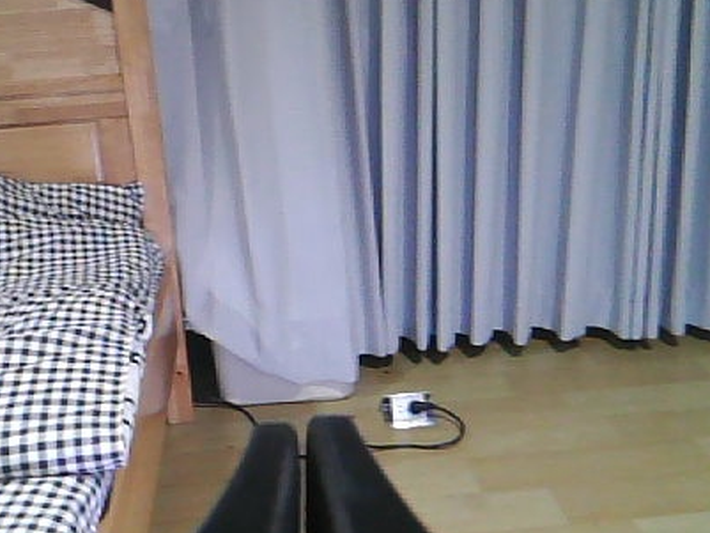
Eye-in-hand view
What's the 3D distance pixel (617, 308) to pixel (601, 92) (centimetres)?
approximately 57 cm
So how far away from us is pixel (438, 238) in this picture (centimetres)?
approximately 223 cm
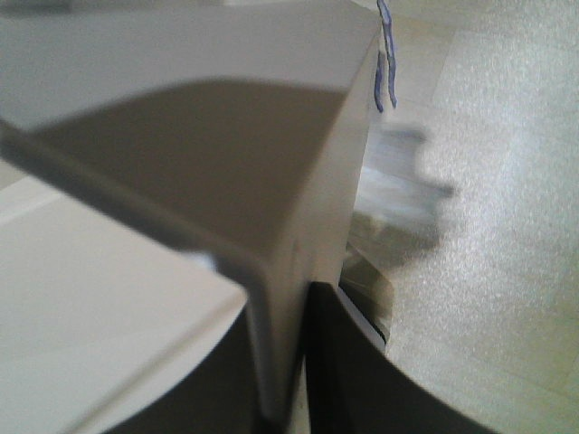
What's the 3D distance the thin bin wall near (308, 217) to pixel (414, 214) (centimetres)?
approximately 71 cm
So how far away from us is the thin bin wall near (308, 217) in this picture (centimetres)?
approximately 11 cm
